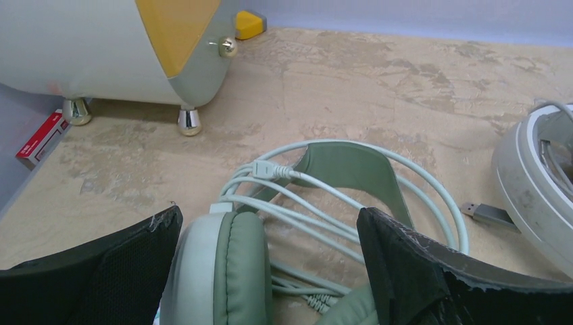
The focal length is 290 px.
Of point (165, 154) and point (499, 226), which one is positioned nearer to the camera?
point (499, 226)

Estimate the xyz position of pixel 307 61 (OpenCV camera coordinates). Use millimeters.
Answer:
(23, -145, 407)

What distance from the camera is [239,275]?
0.415 feet

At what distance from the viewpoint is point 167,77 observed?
0.725 ft

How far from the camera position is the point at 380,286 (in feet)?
0.40

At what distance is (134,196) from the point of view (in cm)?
26.6

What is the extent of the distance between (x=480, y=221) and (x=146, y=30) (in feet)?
1.01

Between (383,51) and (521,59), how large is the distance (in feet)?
0.68

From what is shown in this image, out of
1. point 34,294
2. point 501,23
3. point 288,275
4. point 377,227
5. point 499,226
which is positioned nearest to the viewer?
point 34,294

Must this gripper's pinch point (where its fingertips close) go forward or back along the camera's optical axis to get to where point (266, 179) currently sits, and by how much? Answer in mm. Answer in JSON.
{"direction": "forward", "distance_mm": 67}

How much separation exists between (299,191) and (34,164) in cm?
27.8

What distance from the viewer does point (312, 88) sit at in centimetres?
37.0

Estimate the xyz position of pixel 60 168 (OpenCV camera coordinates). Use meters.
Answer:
(-0.228, 0.003, 0.284)

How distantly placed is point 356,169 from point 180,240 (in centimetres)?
17.0

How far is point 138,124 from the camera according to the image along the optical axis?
32.3cm

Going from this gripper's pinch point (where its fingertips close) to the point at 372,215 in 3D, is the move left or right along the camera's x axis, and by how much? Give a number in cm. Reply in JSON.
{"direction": "right", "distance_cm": 4.6}

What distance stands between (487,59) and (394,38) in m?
0.14

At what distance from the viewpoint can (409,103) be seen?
1.173 feet

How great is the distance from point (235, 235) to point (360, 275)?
131mm

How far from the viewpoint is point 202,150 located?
11.85 inches

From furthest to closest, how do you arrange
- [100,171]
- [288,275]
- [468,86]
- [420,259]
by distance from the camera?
1. [468,86]
2. [100,171]
3. [288,275]
4. [420,259]

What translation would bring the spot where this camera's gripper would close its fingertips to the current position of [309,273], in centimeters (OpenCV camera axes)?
(2.2, 6.0, 7.9)

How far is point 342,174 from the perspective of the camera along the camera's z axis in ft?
0.88

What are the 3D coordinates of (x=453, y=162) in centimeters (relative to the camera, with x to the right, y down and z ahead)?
(16.9, -0.3, 30.1)

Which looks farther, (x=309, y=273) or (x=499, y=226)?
(x=499, y=226)

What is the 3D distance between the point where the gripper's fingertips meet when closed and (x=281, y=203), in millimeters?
113
